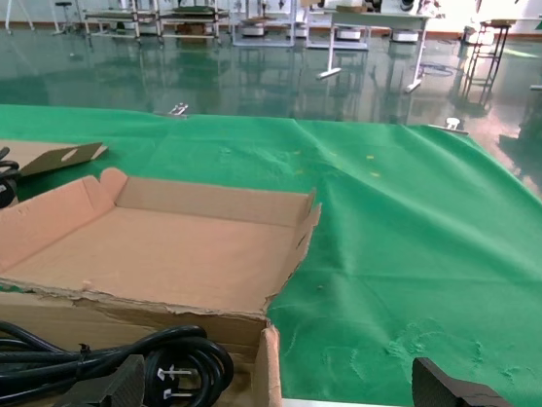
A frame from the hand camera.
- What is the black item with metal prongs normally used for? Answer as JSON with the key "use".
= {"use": "connecting an electrical device to a power outlet"}
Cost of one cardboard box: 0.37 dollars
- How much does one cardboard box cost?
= One cardboard box costs 0.37 dollars.
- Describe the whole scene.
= An open cardboard box with a coiled black cable and plug inside sits on a surface covered with a green sheet. Part of another piece of cardboard and more black cable show at the left edge. Behind the sheet is a shiny green floor with tables and stands farther back.
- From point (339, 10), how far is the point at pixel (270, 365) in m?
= 3.04
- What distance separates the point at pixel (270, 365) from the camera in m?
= 0.21
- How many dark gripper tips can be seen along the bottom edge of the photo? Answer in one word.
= Two
